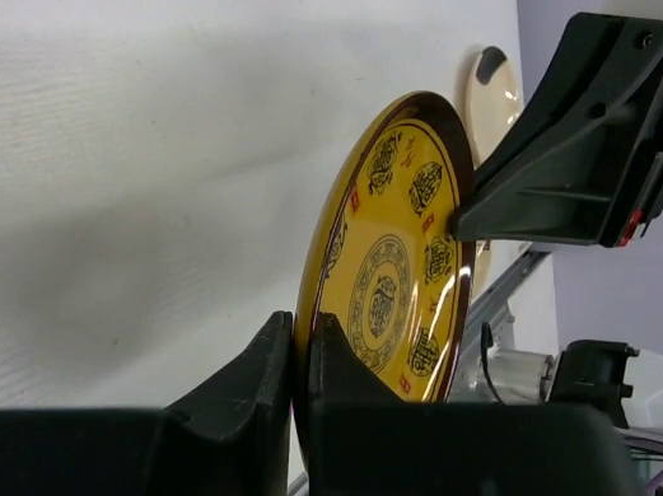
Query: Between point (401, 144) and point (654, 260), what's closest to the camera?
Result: That would be point (401, 144).
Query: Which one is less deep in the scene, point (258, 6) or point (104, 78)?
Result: point (104, 78)
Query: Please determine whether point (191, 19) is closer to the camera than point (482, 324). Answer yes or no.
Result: yes
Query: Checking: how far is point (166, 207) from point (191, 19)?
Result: Roughly 10.6 cm in a straight line.
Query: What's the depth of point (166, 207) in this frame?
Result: Depth: 27.0 cm.
